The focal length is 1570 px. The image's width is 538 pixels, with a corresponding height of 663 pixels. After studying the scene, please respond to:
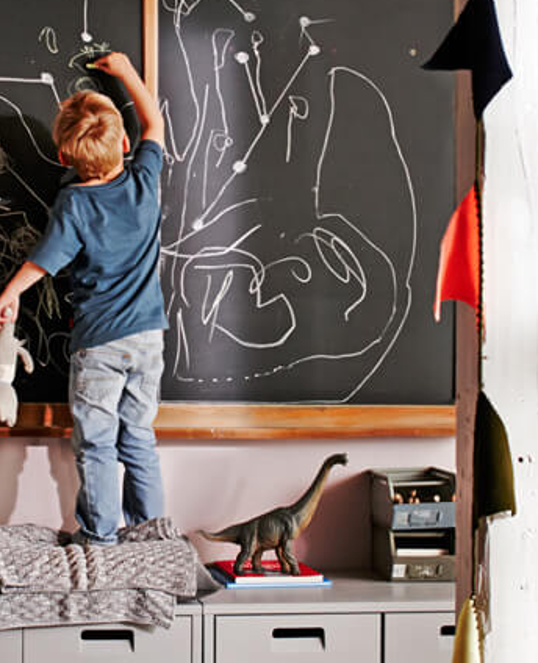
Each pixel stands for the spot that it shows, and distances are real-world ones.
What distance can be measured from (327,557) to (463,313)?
194cm

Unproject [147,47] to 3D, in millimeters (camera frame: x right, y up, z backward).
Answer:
(-317, 742, -4106)

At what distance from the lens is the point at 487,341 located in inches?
91.1

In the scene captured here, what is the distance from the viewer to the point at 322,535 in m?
4.24

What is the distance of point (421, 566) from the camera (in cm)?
404

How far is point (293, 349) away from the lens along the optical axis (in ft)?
13.7

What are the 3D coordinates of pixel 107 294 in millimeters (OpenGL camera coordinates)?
(-410, 93, -3972)

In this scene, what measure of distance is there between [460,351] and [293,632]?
5.00 ft

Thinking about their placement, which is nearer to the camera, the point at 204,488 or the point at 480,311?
the point at 480,311

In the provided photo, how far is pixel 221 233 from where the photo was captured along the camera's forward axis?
4.16m

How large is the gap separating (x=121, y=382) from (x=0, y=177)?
0.63 metres

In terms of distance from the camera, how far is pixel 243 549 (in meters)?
3.91

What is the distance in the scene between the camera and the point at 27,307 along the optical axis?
13.4ft

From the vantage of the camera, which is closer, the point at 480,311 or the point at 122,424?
the point at 480,311

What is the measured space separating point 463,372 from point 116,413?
1709 millimetres

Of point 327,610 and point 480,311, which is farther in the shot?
point 327,610

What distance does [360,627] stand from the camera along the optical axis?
148 inches

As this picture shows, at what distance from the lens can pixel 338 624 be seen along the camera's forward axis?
147 inches

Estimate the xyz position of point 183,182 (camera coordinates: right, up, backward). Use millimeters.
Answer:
(-225, 393, -4141)

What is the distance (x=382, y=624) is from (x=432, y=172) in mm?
1239

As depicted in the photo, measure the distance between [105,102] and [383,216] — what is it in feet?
2.69
